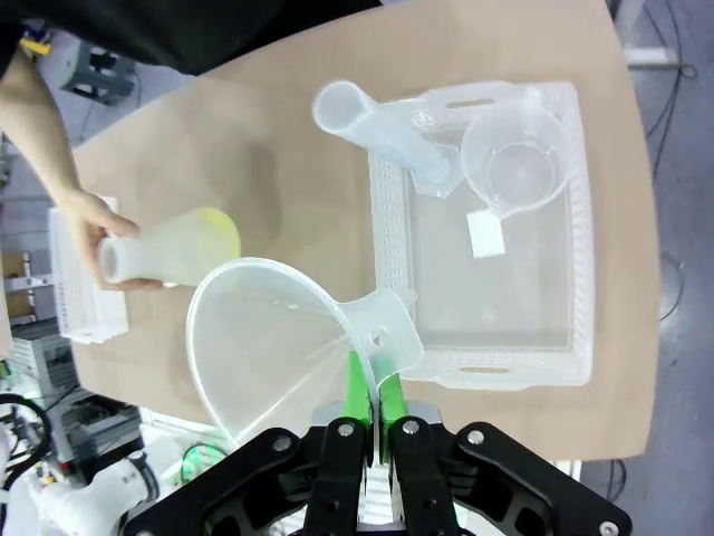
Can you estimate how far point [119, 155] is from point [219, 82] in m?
0.293
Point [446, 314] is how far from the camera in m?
0.460
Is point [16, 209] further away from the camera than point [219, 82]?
Yes.
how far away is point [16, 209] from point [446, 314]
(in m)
3.624
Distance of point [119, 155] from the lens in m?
0.693
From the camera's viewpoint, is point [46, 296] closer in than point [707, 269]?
No.
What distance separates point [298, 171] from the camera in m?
0.526
